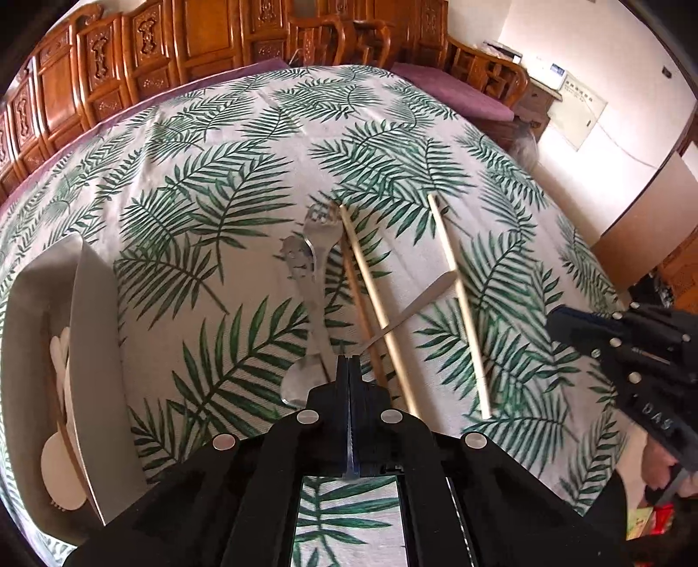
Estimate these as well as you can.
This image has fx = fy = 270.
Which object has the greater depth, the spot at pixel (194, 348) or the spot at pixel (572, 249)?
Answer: the spot at pixel (572, 249)
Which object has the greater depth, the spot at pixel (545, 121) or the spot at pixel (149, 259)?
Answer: the spot at pixel (545, 121)
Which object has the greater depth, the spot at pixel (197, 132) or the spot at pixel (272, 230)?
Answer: the spot at pixel (197, 132)
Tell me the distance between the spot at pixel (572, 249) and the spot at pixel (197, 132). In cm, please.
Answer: about 50 cm
